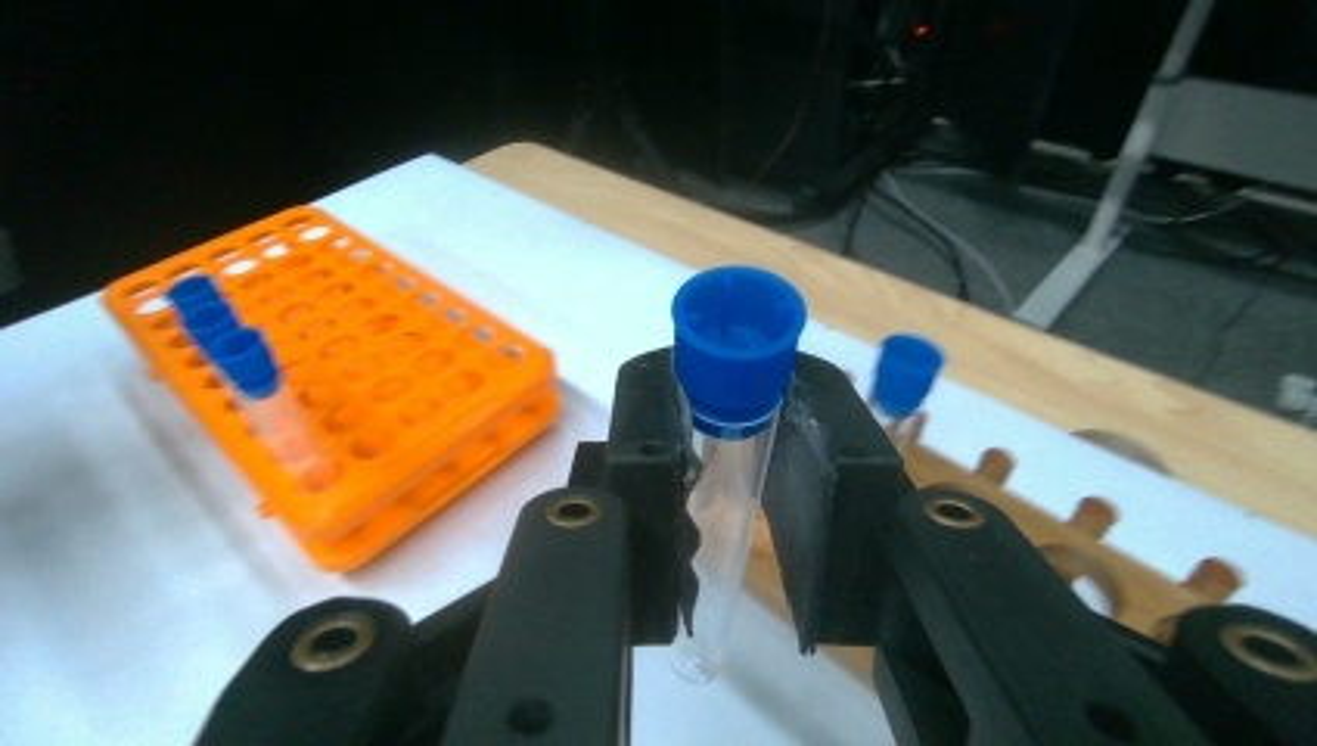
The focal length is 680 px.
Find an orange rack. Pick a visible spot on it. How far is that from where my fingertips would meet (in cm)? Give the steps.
Where the fingertips would meet: pixel (710, 411), depth ≈ 11.2 cm
Orange rack: pixel (417, 380), depth ≈ 29.4 cm
Ahead = object depth − fingertip depth = 29.4 − 11.2 = 18.2 cm
Right of the fingertips ≈ -11.3 cm
Down from the fingertips ≈ -0.3 cm
Distance = √(ahead² + right² + down²) = √(18.2² + (-11.3)² + (-0.3)²) = 21.4 cm
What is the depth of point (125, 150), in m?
0.89
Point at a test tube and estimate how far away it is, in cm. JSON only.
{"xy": [737, 309], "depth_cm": 7.2}
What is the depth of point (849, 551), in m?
0.07
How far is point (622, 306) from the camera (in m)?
0.41
